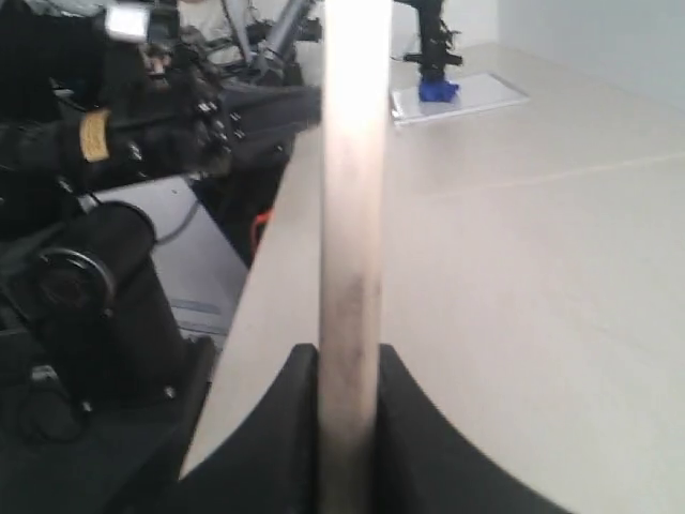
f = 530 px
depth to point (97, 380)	43.8 cm
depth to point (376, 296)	8.3 cm
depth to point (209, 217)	135.0 cm
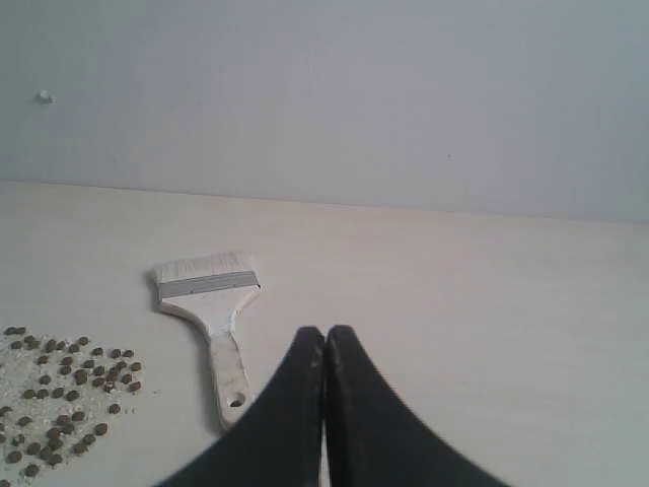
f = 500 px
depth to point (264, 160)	68.2 cm
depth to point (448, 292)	52.0 cm
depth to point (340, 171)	67.6 cm
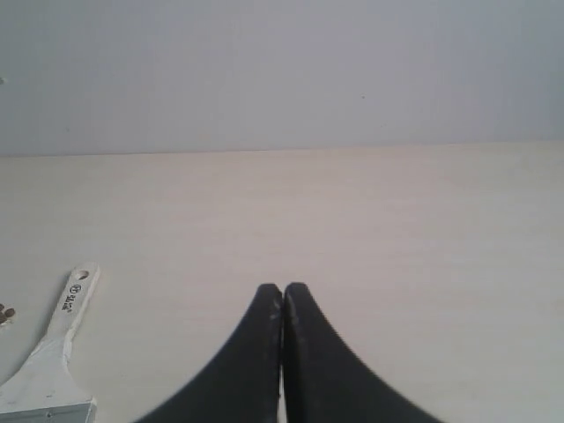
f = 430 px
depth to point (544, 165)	62.0 cm
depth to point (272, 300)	10.4 cm
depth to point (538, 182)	57.8 cm
